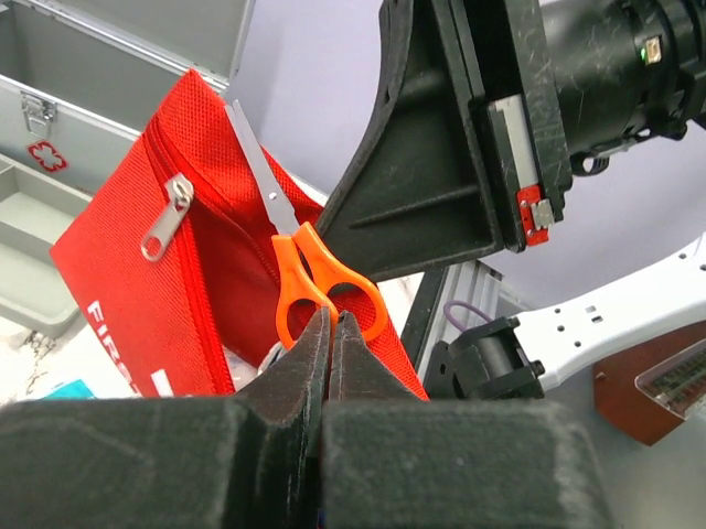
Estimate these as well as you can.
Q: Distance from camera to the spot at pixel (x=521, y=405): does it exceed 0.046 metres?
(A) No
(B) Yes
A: A
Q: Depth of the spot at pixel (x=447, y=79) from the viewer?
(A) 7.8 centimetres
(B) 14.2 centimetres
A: B
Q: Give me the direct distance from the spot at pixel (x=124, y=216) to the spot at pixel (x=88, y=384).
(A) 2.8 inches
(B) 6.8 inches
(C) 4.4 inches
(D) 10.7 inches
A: D
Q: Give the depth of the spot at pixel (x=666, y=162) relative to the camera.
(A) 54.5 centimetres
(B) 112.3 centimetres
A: A
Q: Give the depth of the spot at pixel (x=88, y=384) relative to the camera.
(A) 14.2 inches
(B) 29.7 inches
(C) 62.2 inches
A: A
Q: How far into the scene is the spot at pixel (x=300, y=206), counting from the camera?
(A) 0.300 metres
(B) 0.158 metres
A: B
